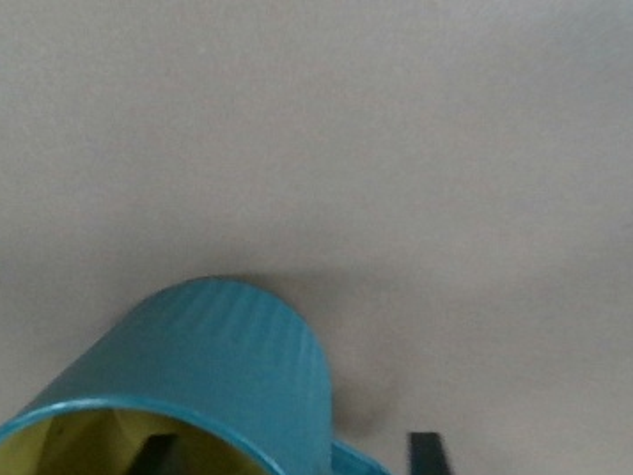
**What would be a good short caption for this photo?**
Blue cup against a plain grey surface

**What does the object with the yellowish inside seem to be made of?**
Plastic, by the look of it

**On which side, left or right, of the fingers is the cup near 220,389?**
left

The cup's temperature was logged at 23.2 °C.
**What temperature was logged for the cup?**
The cup's logged temperature was 23.2 °C.

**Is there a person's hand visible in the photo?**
No, there isn't.

